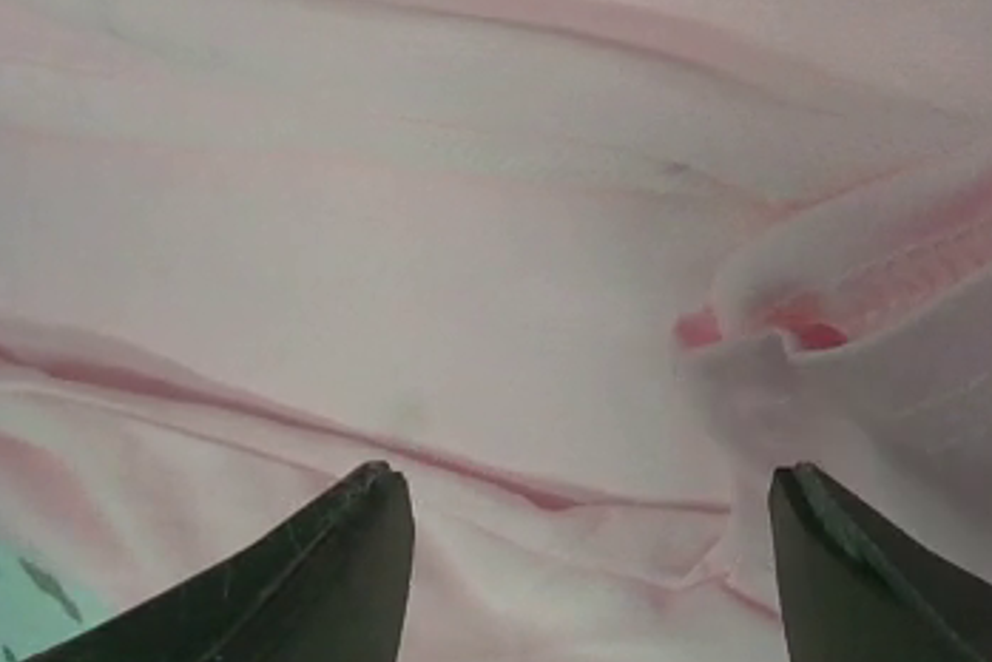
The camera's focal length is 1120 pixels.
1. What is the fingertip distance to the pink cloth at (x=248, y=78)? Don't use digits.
Thirteen centimetres
